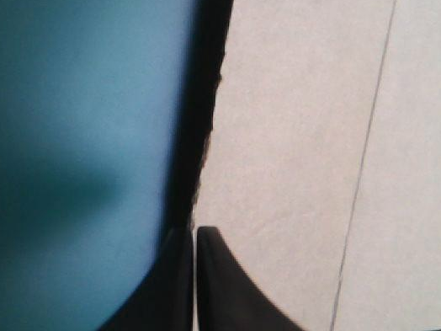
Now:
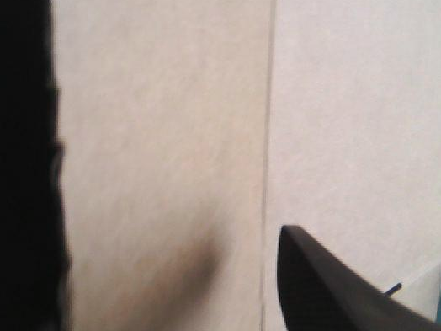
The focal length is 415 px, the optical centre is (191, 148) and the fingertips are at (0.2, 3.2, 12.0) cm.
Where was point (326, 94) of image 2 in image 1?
[415, 132]
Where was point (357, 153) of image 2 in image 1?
[435, 190]
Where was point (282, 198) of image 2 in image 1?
[368, 201]
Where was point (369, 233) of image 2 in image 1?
[437, 265]
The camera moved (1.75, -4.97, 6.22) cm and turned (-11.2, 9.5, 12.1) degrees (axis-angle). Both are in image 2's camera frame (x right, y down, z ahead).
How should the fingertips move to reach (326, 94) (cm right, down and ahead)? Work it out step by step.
Same point in image 1: (415, 132)
Lens distortion: small
Without the rotation = (415, 132) rotated by (11.2, -9.5, -12.1) degrees = (323, 15)
Shift in y = 15 - 94 = -79 px
Pixels from centre = 15 - 148 = -133 px
Depth = (focal length × move down - pixels from centre × move ahead) / shift = (415 × (-4.97) - (-133) × 6.22) / (-79) = (-2062.55 - (-827.26)) / (-79) = -1235.29 / (-79) = 15.6 cm
Right of the camera = (x - centre x) × depth / focal length = (326 - 191) × 15.6 / 415 = 5.1 cm
Down from the camera = (y - centre y) × depth / focal length = (94 - 148) × 15.6 / 415 = -2.0 cm
Offset = (right, down, depth) - fingertips = (5.1, -2.0, 15.6) - (0.2, 3.2, 12.0) = (4.9, -5.2, 3.6) cm
Would closing now pinch that exact spot? no
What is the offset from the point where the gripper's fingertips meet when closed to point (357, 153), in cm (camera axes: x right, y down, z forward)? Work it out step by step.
Same point in image 1: (435, 190)
Lens distortion: small
Without the rotation = (435, 190) rotated by (11.2, -9.5, -12.1) degrees = (347, 67)
Shift in y = 67 - 153 = -86 px
Pixels from centre = 67 - 148 = -81 px
Depth = (focal length × move down - pixels from centre × move ahead) / shift = (415 × (-4.97) - (-81) × 6.22) / (-86) = (-2062.55 - (-503.82)) / (-86) = -1558.73 / (-86) = 18.1 cm
Right of the camera = (x - centre x) × depth / focal length = (357 - 191) × 18.1 / 415 = 7.2 cm
Down from the camera = (y - centre y) × depth / focal length = (153 - 148) × 18.1 / 415 = 0.2 cm
Offset = (right, down, depth) - fingertips = (7.2, 0.2, 18.1) - (0.2, 3.2, 12.0) = (7.0, -3.0, 6.1) cm
Would closing now pinch that exact spot? no
